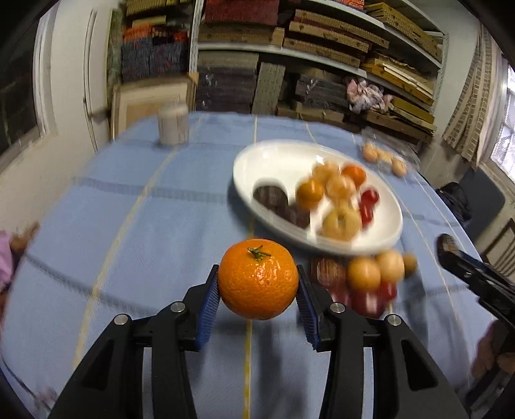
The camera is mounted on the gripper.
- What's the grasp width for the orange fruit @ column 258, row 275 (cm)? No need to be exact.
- 4 centimeters
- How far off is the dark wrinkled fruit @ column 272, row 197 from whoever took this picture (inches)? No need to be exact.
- 9 inches
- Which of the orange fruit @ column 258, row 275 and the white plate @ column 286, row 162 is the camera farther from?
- the white plate
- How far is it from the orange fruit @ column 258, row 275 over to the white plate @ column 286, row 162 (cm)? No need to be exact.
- 28 centimeters
